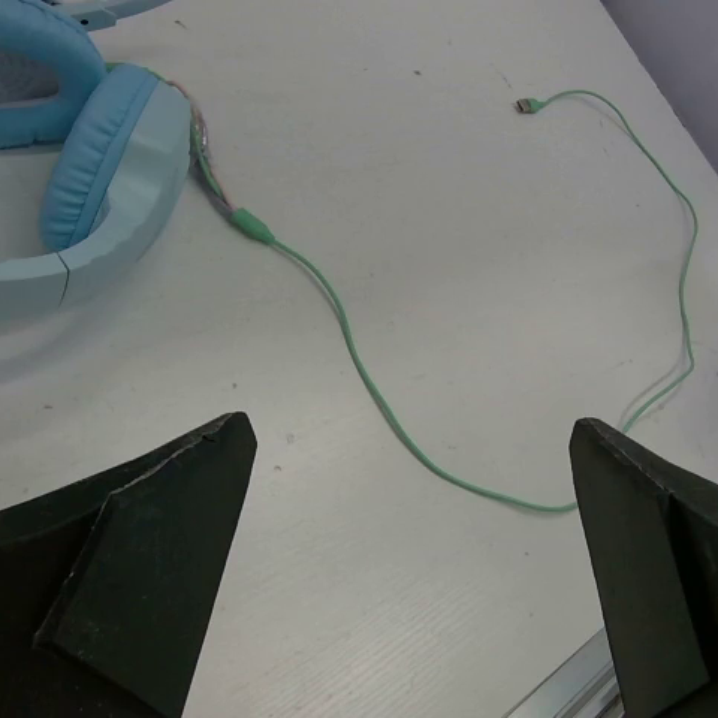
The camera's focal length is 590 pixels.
**Which side of the deeper blue ear cup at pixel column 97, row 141 is its far side from the gripper, left or right, as the camera sees it?**
left

**Is the gripper's right side, from the camera's view, the side facing the deeper blue ear cup?**
no

**To centre the headphones in the photo, should the camera be panned left or right?**
left

